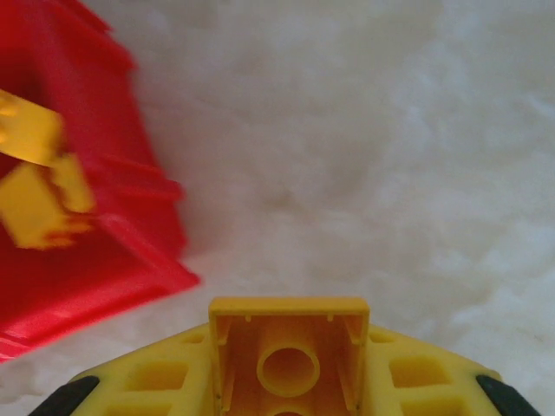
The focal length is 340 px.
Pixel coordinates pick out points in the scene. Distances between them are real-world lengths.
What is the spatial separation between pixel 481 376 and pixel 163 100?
212 millimetres

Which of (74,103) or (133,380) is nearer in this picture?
(133,380)

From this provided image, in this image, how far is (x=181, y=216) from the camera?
0.692 feet

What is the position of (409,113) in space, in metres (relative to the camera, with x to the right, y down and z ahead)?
(0.074, -0.055, 0.189)

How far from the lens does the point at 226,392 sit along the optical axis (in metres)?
0.072

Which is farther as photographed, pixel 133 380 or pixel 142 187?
pixel 142 187

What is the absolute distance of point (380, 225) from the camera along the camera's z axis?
7.51 inches

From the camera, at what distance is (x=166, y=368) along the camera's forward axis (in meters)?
0.070

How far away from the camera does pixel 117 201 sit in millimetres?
136

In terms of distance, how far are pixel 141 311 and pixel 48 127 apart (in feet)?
0.398

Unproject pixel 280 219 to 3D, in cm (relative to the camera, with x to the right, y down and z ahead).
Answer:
(0.2, 0.5, 20.0)

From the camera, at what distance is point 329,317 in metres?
0.074

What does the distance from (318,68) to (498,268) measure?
14.9cm

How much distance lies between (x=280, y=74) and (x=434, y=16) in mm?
91

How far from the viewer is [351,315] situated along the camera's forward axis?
77mm

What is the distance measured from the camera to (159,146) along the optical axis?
21.4 centimetres

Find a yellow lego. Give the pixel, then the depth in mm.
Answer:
[288, 347], 76 mm

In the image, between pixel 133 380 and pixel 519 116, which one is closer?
pixel 133 380
